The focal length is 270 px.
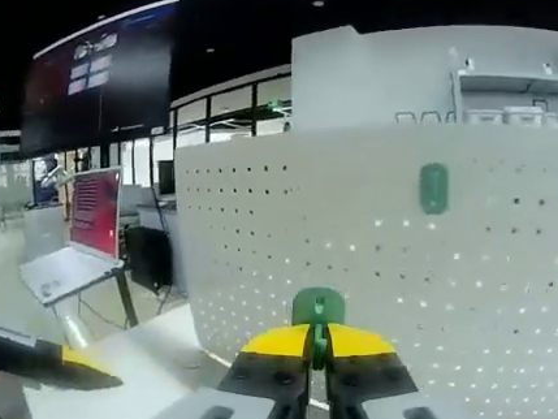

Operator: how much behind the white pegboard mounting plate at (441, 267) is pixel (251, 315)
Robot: 15.1 cm
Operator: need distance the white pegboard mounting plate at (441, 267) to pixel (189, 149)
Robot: 36.4 cm
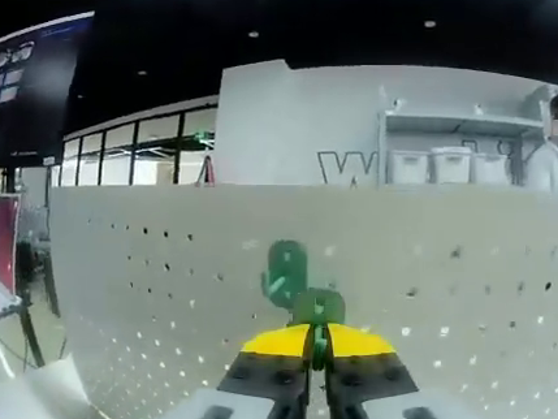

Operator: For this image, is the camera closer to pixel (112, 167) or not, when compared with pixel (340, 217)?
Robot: no
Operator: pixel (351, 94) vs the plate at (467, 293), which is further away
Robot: pixel (351, 94)
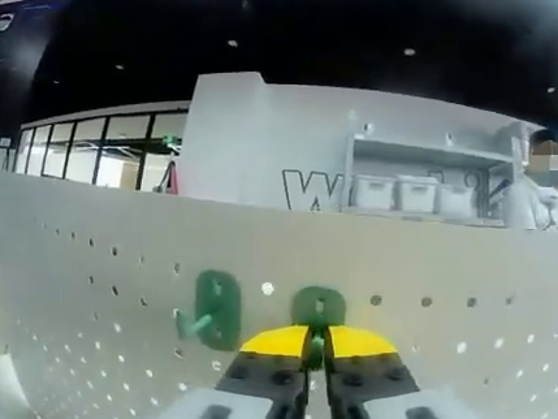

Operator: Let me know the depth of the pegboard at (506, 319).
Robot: 10.1 cm
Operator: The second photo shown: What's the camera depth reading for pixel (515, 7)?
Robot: 112.4 cm
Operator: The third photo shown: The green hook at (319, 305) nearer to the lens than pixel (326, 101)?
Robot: yes
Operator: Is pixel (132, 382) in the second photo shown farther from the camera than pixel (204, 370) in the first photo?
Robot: no
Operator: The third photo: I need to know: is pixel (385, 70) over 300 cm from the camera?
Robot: no
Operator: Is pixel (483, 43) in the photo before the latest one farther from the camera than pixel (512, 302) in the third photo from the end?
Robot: yes
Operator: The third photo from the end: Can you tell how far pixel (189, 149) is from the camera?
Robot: 39.4 cm
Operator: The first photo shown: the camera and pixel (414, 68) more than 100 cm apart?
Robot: yes
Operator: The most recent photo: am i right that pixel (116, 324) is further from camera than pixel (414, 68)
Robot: no
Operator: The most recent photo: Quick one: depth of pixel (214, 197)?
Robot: 267.1 cm
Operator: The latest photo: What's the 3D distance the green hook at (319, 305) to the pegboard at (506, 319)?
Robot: 10.4 cm
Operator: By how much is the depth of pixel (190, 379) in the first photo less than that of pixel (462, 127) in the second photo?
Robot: 155.5 cm
